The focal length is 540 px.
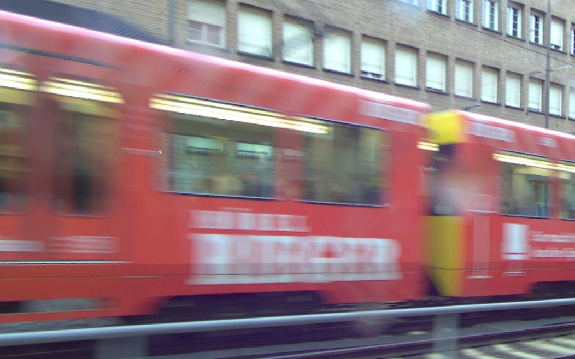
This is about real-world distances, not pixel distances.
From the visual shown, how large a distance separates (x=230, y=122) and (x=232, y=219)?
2820 mm

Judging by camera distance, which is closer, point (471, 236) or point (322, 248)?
point (322, 248)

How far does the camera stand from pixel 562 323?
8268 mm

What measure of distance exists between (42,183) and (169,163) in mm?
1274

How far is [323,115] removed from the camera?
745 centimetres

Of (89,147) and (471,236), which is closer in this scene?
(89,147)

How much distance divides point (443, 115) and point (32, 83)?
18.4ft

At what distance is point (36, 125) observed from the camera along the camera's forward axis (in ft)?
19.8

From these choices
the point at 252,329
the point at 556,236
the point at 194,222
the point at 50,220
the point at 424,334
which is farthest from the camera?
the point at 556,236

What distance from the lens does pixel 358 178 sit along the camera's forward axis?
32.5 feet

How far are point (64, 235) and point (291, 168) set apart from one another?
328cm

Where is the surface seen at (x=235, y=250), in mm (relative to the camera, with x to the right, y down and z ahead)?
(-623, 845, 6721)

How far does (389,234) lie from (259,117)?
295cm

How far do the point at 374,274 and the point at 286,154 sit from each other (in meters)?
2.12

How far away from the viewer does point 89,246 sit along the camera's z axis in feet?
19.7

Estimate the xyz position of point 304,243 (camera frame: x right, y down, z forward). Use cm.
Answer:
(24, 82, 716)

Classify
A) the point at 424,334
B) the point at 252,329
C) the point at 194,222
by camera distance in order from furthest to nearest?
the point at 424,334
the point at 252,329
the point at 194,222

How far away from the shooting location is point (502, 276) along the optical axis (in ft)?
29.3

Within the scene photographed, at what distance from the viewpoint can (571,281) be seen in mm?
10178

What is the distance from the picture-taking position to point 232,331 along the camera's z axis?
8.39 meters

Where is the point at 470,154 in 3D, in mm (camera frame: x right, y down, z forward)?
(3150, -428, 8998)

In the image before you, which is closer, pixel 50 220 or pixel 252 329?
pixel 50 220

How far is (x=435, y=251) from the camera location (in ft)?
26.8
